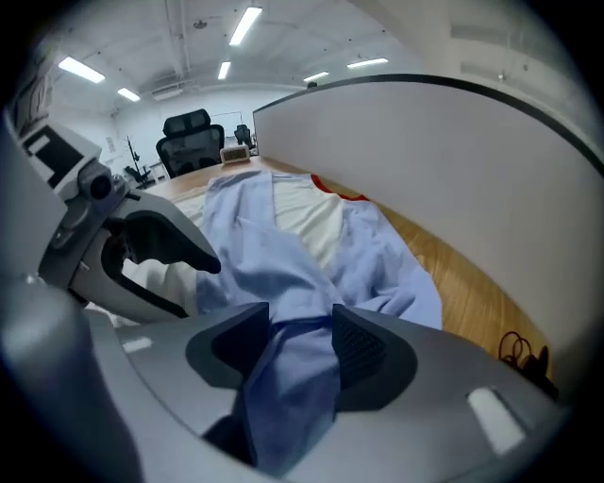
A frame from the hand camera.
Q: Tell me which of pixel 276,298 and pixel 287,183 sits nearer to the lens. Answer in JSON.
A: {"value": "pixel 276,298"}
Q: in the picture how much farther away pixel 199,160 is than pixel 289,333
In centimeters, please. Roughly is fine. Answer in JSON.
A: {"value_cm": 79}
Q: Give me the depth of pixel 400,310. In centimeters, please. Roughly is fine. Answer in JSON.
A: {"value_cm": 10}
Q: Depth of pixel 272,235 from the viewer in centimeters? Roughly is fine. Answer in JSON.
A: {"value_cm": 17}
Q: pixel 298,295 further than 5 centimeters from cam
Answer in JSON.
A: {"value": true}
